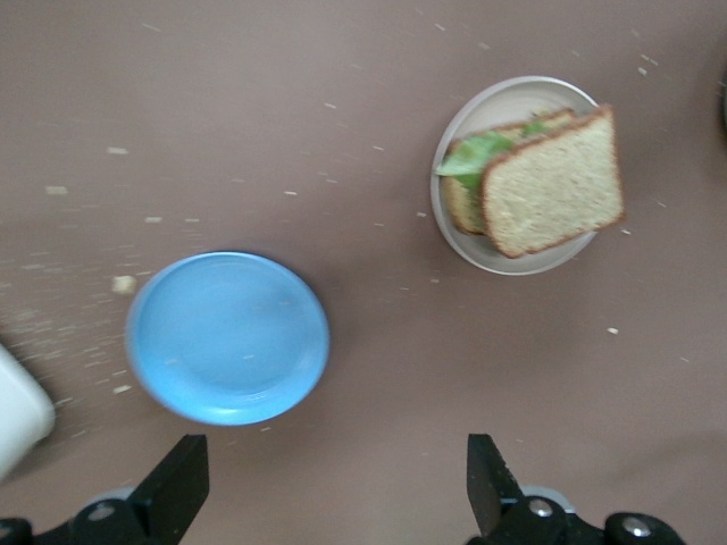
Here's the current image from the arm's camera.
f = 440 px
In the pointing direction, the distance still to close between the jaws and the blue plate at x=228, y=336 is 30.6cm.
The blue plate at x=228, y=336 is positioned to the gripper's left.
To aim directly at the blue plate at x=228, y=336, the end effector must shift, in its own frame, down.
